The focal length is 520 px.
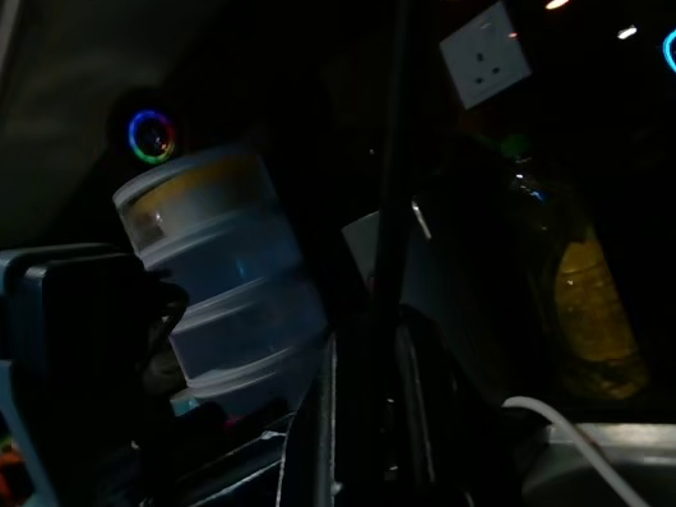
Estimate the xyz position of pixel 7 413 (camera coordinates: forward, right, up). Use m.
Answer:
(0.160, -0.104, -0.050)

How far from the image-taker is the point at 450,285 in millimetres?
515

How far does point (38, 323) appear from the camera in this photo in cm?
15.8

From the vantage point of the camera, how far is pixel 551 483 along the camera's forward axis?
1.425 ft

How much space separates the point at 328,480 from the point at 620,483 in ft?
1.43

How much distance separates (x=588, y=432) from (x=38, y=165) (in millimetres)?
928

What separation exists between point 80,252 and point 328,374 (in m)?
0.14

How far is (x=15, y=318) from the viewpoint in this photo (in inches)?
6.32

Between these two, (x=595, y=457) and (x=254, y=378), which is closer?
(x=595, y=457)

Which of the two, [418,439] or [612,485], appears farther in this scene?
[612,485]

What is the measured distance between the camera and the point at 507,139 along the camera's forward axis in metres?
0.47

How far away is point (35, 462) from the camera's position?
15.9cm

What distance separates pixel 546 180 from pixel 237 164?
0.39 metres

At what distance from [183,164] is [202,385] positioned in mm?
288

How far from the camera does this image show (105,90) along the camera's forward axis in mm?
770

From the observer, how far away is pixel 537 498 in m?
0.43

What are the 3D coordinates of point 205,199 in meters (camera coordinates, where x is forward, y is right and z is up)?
(0.649, -0.168, 0.068)

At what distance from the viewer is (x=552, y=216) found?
0.46 metres

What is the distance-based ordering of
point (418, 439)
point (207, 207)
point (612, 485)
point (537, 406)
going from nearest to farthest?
point (418, 439)
point (612, 485)
point (537, 406)
point (207, 207)

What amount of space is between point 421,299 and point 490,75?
0.24 m

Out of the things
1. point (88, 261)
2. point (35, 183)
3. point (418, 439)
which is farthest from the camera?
point (35, 183)

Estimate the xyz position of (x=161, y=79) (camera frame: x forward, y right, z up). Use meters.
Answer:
(0.815, -0.284, 0.278)

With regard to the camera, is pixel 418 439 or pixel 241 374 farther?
pixel 241 374
